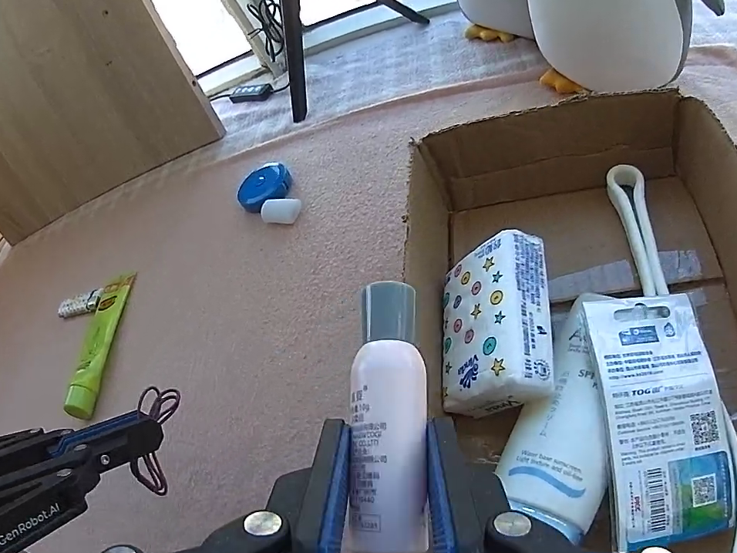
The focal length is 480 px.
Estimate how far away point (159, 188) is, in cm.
50.4
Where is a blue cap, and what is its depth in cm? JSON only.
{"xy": [270, 180], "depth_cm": 38.9}
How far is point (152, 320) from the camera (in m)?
0.377
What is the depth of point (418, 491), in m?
0.108
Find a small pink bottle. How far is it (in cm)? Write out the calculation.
Position in the image: (390, 372)
Endpoints: (350, 419), (426, 418)
Size in pixels = sqrt((426 - 350)^2 + (419 - 418)^2) = 76 px
Real size: about 1.9 cm
Distance = focal length * real size / size in pixels = 480 * 1.9 / 76 = 12.0 cm
